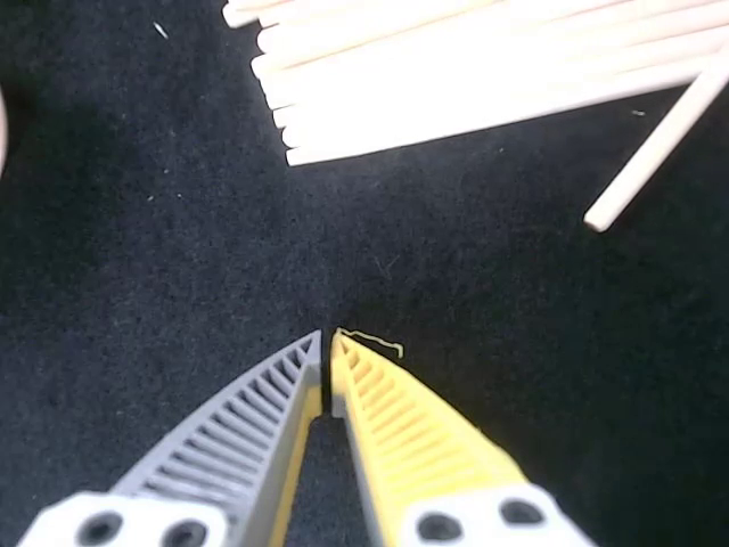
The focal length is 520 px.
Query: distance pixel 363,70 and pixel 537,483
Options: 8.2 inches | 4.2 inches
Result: 4.2 inches
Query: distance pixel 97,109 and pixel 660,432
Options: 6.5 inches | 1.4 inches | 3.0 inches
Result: 6.5 inches
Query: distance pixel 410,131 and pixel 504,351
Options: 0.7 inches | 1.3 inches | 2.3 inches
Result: 2.3 inches
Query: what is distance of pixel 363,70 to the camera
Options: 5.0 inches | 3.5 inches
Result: 5.0 inches
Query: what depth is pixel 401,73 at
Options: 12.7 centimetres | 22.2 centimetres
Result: 12.7 centimetres
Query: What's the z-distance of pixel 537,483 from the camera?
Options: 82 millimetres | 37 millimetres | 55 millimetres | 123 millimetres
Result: 123 millimetres
